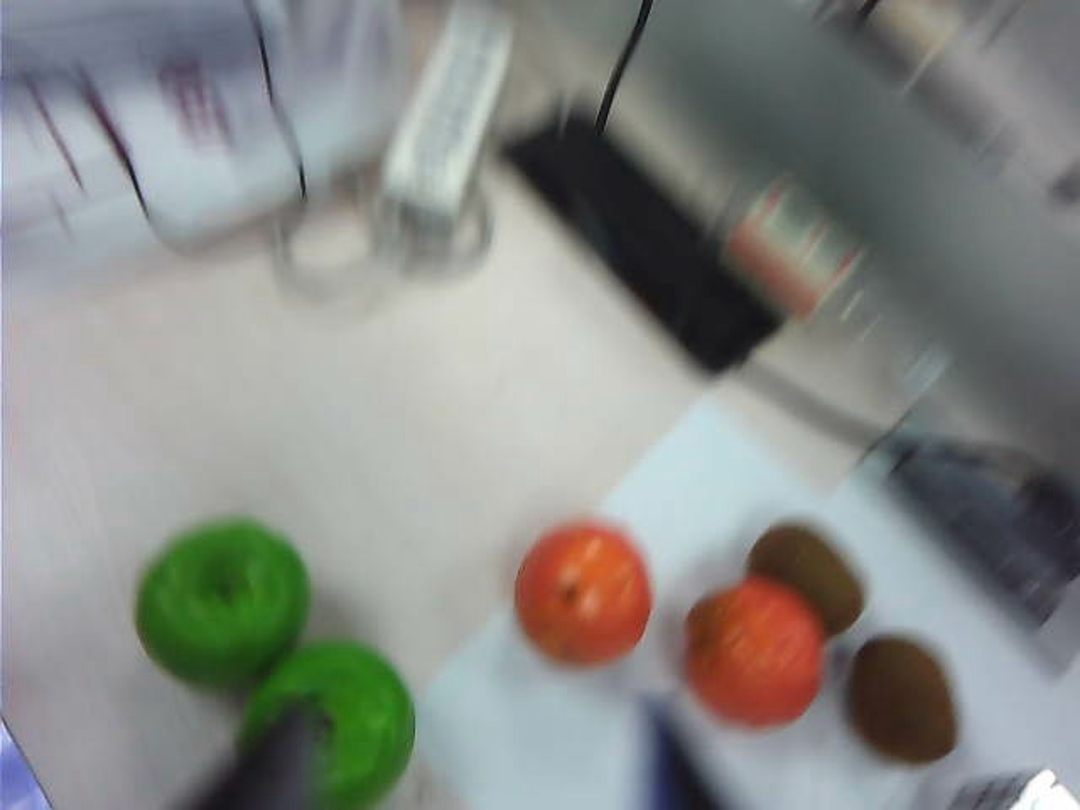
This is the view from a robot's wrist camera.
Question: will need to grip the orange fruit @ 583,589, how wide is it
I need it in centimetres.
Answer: That'd be about 7.2 cm.

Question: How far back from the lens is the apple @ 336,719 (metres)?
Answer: About 0.331 m.

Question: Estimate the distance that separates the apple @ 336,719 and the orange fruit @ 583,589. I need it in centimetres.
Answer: The distance is about 12.8 cm.

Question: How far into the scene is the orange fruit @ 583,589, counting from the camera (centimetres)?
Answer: It's 38.6 cm away.

